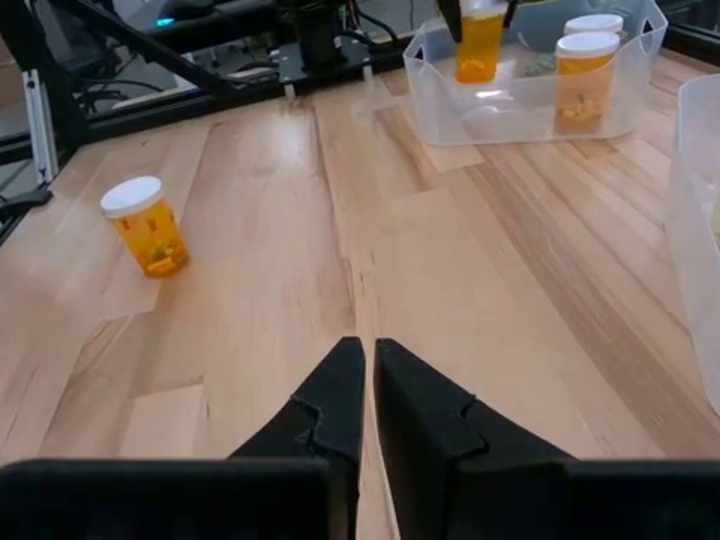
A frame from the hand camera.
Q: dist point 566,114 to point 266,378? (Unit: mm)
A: It comes to 325mm.
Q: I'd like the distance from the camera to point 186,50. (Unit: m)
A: That's 0.996m.
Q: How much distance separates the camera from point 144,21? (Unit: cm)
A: I'd estimate 103.3cm.
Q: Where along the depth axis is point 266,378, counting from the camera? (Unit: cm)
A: Roughly 27.3cm.
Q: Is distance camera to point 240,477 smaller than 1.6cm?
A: No
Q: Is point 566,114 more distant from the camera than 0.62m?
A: No
